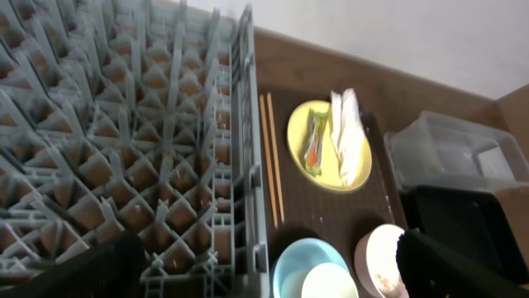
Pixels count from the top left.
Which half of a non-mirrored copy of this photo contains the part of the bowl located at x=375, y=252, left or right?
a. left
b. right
b

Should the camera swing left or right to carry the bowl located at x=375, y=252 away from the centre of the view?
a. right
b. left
b

